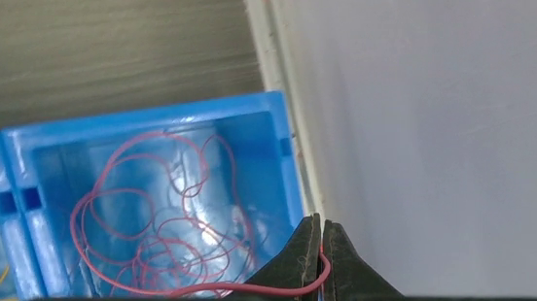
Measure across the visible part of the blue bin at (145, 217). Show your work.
Actual span ≈ 14.9 cm
Edge pixels: (25, 219), (297, 179)
Span in the image = √((297 − 25)² + (219 − 179)²) = 275 px
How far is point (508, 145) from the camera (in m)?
0.229
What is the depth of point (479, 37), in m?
0.227
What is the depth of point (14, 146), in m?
0.205
